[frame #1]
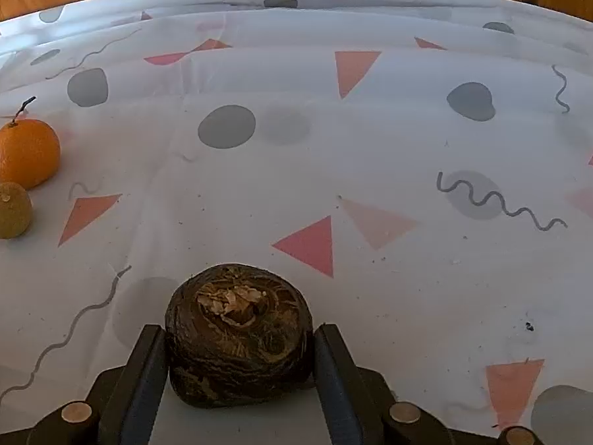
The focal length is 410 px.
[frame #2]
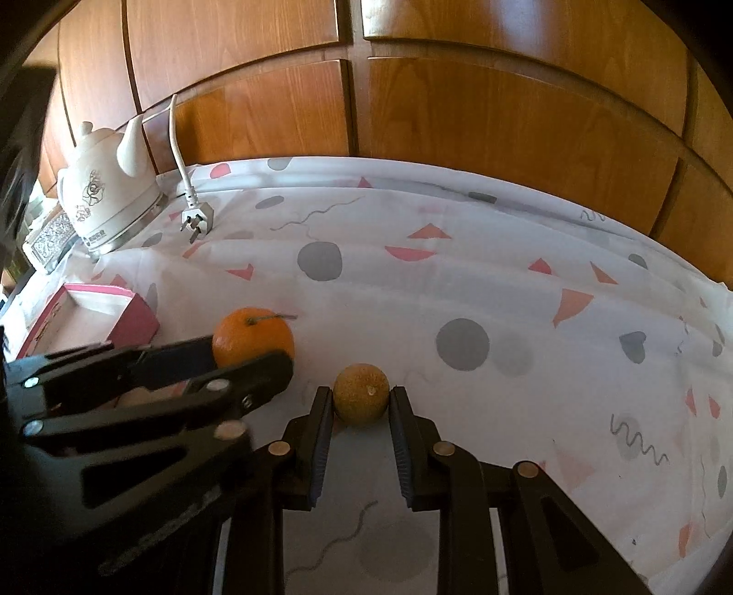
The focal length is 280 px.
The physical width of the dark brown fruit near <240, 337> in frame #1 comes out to 4.2 cm.
